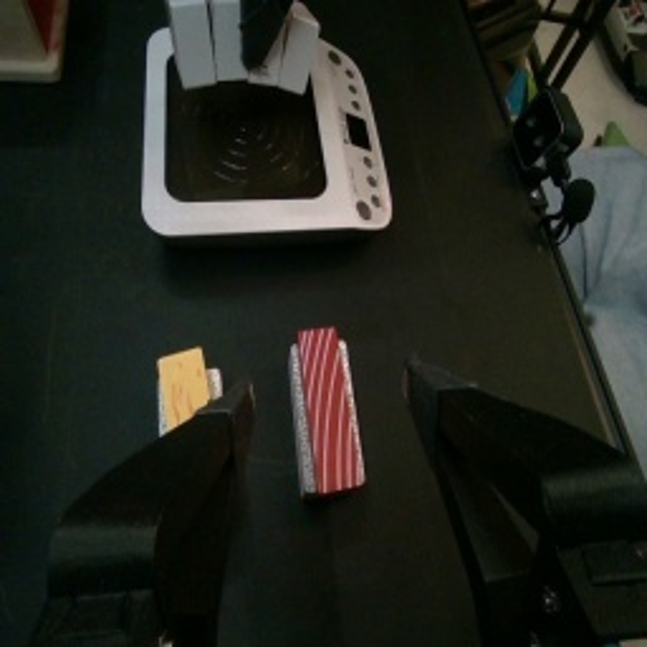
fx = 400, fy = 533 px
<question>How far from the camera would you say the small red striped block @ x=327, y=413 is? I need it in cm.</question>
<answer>~22.8 cm</answer>
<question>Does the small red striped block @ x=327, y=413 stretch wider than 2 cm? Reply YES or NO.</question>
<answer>YES</answer>
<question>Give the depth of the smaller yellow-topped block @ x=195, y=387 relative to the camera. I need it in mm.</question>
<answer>~212 mm</answer>
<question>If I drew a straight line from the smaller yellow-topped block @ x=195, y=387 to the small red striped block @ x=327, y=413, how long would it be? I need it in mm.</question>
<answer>~73 mm</answer>
